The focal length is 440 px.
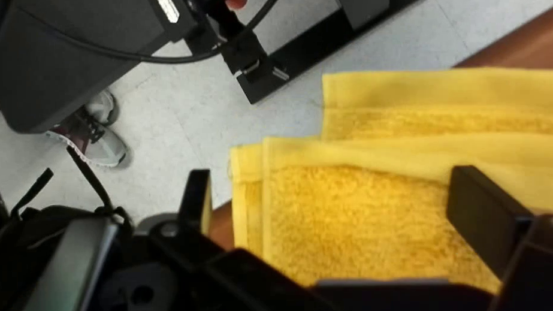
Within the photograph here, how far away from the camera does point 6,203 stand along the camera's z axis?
1.21 meters

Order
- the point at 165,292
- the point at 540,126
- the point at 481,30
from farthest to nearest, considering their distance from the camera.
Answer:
the point at 481,30, the point at 540,126, the point at 165,292

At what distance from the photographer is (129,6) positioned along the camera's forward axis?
0.26m

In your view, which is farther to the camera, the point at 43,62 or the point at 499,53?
the point at 43,62

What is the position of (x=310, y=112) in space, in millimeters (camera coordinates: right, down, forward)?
(77, -101, 1020)

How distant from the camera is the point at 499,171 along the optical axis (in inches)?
6.28

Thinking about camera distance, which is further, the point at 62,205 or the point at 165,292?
the point at 62,205

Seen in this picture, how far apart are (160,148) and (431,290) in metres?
1.06

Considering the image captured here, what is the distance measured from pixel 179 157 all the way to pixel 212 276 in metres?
1.03

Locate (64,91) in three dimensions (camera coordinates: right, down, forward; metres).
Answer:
(-0.144, -0.044, 0.292)

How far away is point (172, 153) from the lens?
3.613ft

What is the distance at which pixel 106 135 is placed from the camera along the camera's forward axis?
1097mm

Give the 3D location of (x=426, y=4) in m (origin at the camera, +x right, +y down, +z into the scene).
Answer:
(0.328, -0.331, 0.963)

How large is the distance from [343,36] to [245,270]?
0.96m

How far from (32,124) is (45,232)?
722 millimetres

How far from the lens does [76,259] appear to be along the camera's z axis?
0.10m

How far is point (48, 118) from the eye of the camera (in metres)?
0.30

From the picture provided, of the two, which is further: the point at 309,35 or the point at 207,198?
the point at 309,35

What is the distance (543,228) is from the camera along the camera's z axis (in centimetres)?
12.0

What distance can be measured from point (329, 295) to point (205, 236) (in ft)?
0.12

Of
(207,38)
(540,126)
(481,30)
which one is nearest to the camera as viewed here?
(540,126)

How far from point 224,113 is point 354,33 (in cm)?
35.6

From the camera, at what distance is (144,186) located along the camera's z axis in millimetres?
1126
